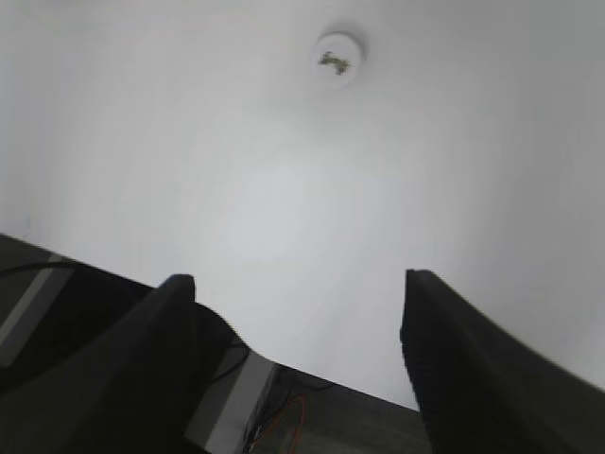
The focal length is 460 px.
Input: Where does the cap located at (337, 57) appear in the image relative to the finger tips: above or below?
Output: Above
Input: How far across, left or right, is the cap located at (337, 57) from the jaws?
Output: Right: 2.3 cm
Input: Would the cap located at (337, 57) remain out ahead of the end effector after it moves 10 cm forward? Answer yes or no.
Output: Yes
